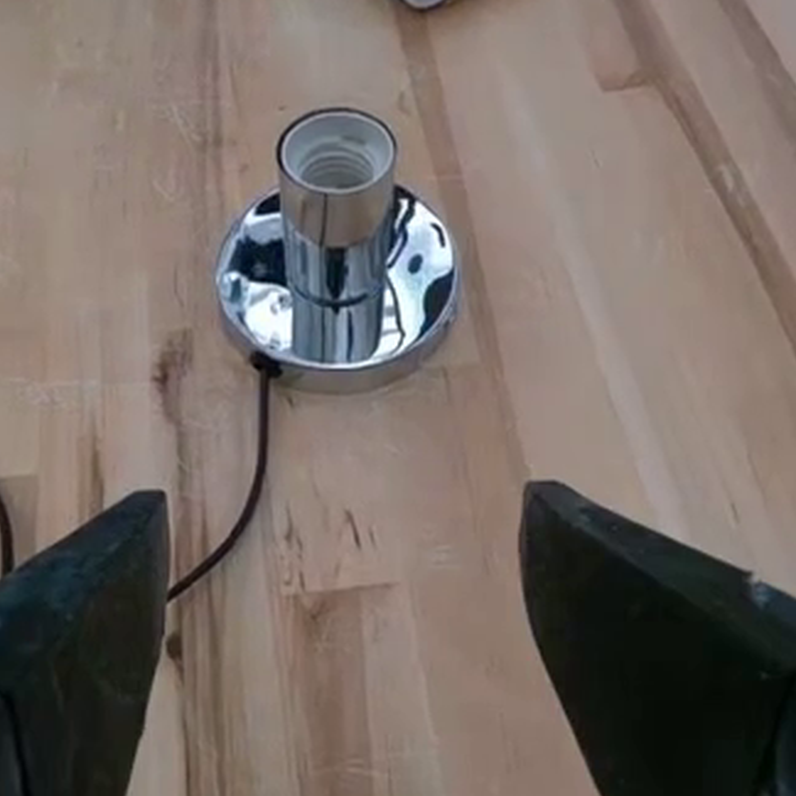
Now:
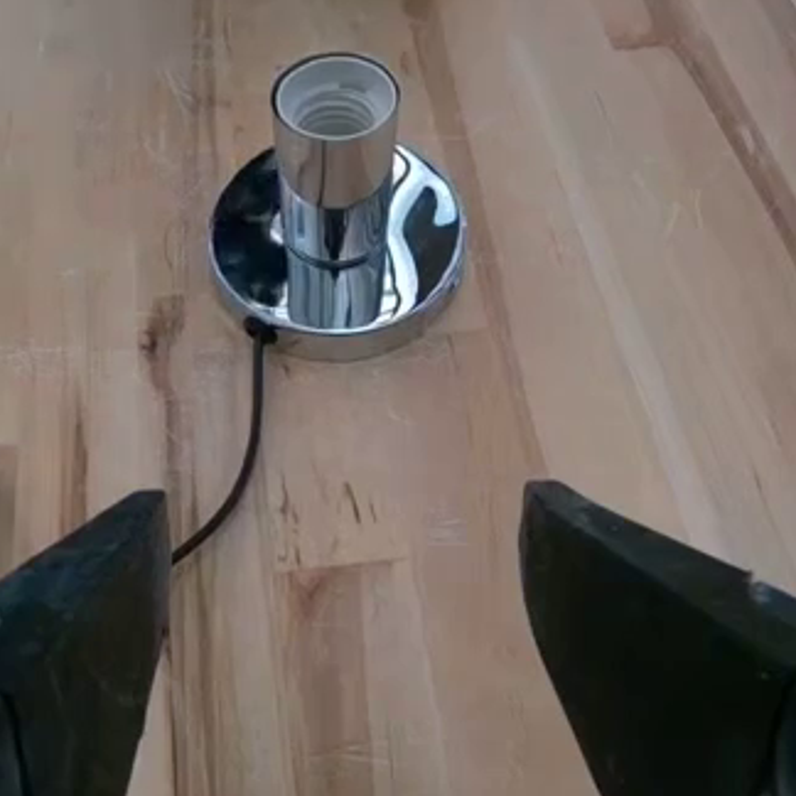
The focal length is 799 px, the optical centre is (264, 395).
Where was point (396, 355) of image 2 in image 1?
[394, 388]
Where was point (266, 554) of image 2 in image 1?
[272, 578]
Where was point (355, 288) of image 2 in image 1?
[355, 324]
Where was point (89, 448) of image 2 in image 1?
[105, 477]
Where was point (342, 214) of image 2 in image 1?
[343, 254]
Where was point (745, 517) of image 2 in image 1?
[721, 542]
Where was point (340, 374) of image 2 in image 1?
[341, 406]
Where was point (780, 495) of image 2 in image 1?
[754, 521]
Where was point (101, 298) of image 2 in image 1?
[115, 332]
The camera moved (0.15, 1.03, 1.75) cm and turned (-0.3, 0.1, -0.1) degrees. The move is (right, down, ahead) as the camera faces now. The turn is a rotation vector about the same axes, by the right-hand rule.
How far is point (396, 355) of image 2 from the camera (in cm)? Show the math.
Match in image 1: (394, 388)
Lens distortion: small
With the camera's turn undone = (394, 388) rotated by (0.3, -0.1, 0.1) degrees = (393, 384)
Parallax in y = 384 - 355 = 29 px
Pixels from centre = 384 - 395 = -11 px
Depth = (focal length × move down - pixels from centre × move ahead) / parallax = (799 × 1.03 - (-11) × 1.75) / 29 = (822.97 - (-19.25)) / 29 = 842.22 / 29 = 29.0 cm
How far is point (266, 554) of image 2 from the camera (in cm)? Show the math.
Match in image 1: (272, 578)
Lens distortion: small
With the camera's turn undone = (272, 578) rotated by (0.3, -0.1, 0.1) degrees = (270, 574)
Parallax in y = 574 - 554 = 20 px
Pixels from centre = 574 - 395 = 179 px
Depth = (focal length × move down - pixels from centre × move ahead) / parallax = (799 × 1.03 - 179 × 1.75) / 20 = (822.97 - 313.25) / 20 = 509.72 / 20 = 25.5 cm
